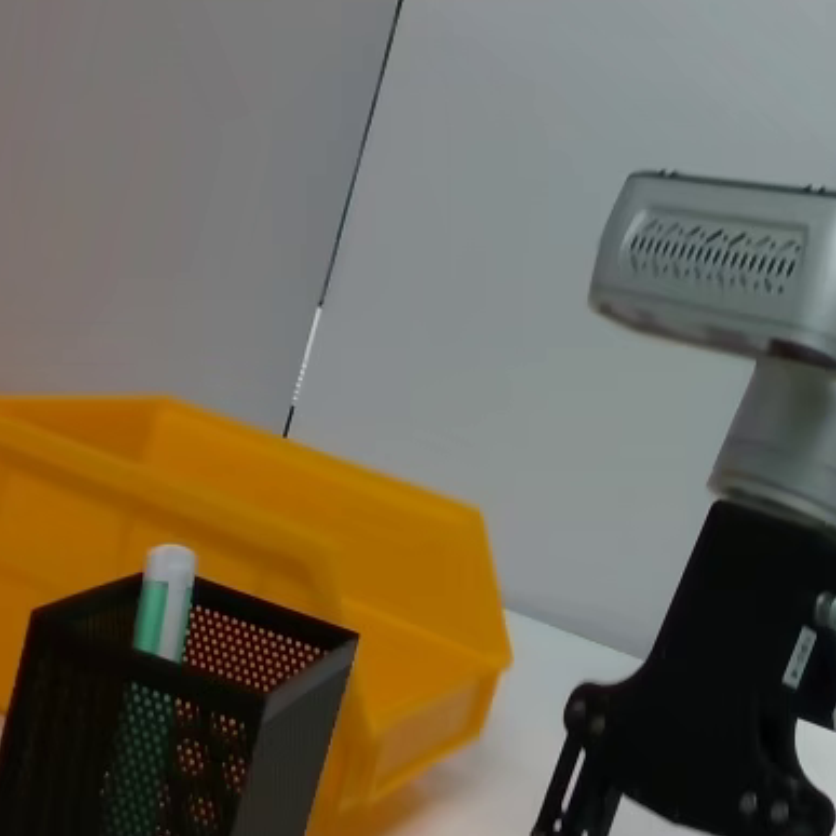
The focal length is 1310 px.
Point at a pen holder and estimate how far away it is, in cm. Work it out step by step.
Pixel: (152, 776)
Edge pixels: (7, 721), (314, 796)
Span in the image = √((314 − 7)² + (796 − 721)²) = 316 px
Real span ≈ 9.3 cm
Depth = focal length × real span ÷ span in the image = 1310 × 9.3 ÷ 316 = 38.6 cm
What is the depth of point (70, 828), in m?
0.356
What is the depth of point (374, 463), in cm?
94.5
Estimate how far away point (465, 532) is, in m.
0.590
